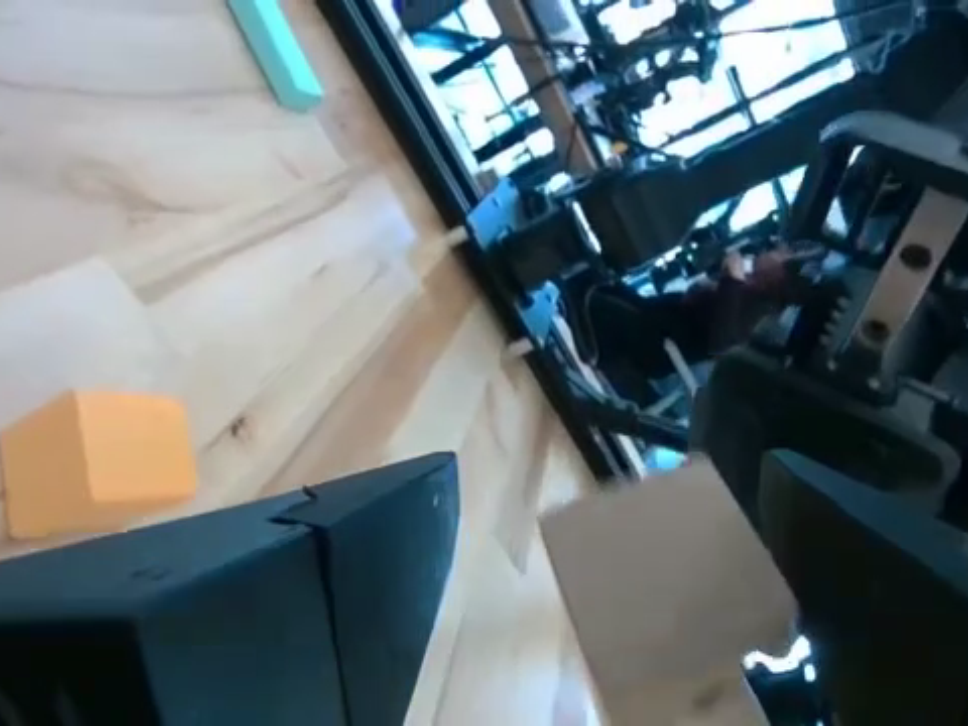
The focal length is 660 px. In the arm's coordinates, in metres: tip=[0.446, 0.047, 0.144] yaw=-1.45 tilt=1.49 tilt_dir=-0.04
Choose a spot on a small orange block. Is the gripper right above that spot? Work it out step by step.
Small orange block: pixel (95, 454)
Where the gripper would land: below the picture
Gap right in the picture: about -0.035 m
Gap up in the picture: about 0.042 m
Picture right, in the arm's axes = (cos(yaw), sin(yaw)) = (cos(-1.45), sin(-1.45)) = (0.121, -0.993)
Picture up, in the arm's axes = (-sin(yaw), cos(yaw)) = (0.993, 0.121)
Move = gap right * picture right + gap up * picture up = -0.035 * (0.121, -0.993) + 0.042 * (0.993, 0.121) = (0.037, 0.040) m
New position = tip + move = (0.446, 0.047) + (0.037, 0.040) = (0.483, 0.087) m
Distance to move = sqrt(0.037^2 + 0.040^2) = 0.054 m
Lined up (within 0.02 m)? 0.054 >= 0.02, so no
